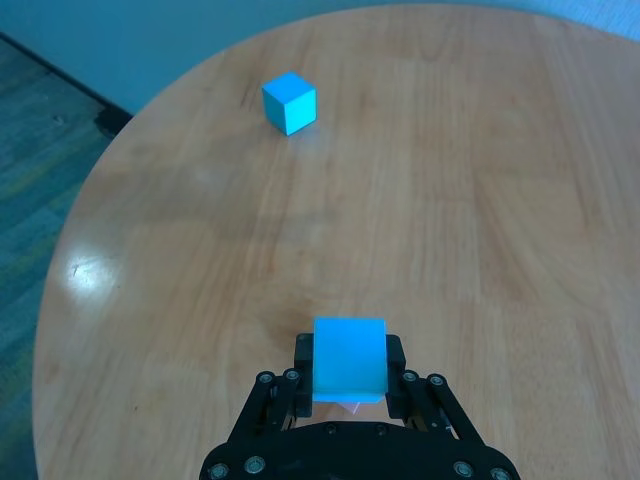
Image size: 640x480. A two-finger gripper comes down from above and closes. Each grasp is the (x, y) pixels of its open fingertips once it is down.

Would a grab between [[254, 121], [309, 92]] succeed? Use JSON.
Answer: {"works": true}

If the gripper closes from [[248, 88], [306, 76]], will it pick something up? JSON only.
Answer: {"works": false, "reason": "misses"}

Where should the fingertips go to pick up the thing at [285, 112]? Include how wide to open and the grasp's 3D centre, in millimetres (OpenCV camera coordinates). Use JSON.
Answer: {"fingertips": [[258, 119], [320, 106]], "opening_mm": 52, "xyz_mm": [-24, -106, 322]}

